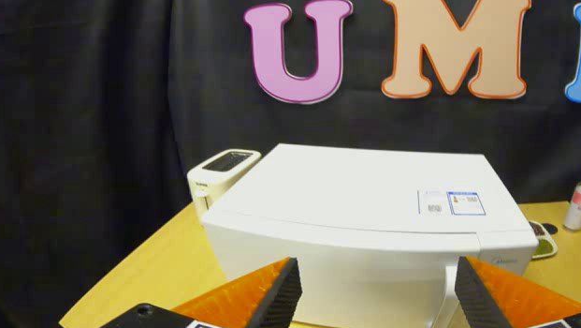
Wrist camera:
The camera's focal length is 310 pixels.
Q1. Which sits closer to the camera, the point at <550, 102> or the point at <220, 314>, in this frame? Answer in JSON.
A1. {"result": "point at <220, 314>"}

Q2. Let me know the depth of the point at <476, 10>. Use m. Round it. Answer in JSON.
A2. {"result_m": 0.45}

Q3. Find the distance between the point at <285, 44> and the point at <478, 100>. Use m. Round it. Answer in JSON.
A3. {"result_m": 0.49}

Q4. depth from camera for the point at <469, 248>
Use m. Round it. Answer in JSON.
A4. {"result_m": 0.25}

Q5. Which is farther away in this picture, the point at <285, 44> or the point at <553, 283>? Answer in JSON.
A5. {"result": "point at <285, 44>"}

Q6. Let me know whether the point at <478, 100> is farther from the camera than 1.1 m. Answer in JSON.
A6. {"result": false}

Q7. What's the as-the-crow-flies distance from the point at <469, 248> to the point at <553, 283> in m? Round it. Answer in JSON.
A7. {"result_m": 0.35}

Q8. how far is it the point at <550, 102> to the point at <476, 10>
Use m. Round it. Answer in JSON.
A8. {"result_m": 0.29}

